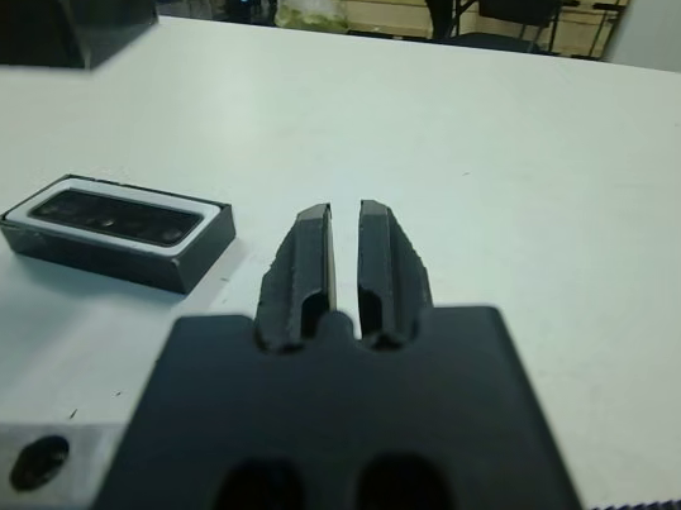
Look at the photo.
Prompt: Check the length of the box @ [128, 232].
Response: roughly 11 centimetres

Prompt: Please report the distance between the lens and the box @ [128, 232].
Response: roughly 18 centimetres

